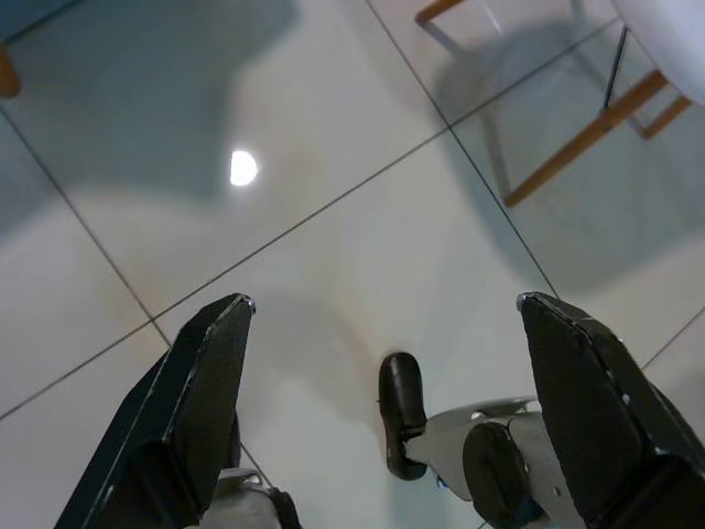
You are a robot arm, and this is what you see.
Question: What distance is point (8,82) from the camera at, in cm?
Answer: Roughly 62.8 centimetres

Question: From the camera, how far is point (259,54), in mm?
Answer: Roughly 765 millimetres

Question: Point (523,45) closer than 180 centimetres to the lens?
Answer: Yes

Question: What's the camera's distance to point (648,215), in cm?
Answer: Roughly 90.9 centimetres

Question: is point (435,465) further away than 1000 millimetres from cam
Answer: No

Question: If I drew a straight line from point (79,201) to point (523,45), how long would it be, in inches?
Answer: Roughly 32.3 inches

